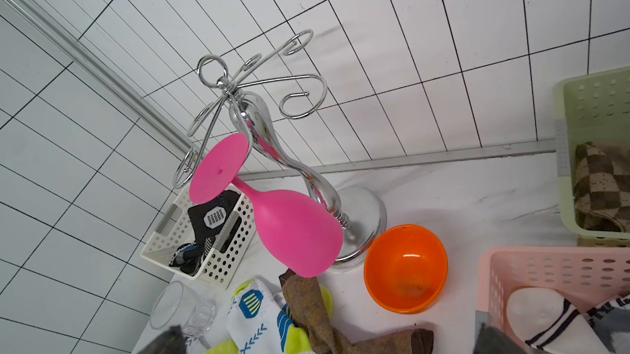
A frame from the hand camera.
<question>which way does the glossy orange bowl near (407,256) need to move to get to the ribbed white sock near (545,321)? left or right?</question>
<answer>Right</answer>
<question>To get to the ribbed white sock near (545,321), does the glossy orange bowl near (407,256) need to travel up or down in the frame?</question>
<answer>Down</answer>
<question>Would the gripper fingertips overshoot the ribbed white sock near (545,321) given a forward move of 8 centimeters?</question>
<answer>Nope</answer>
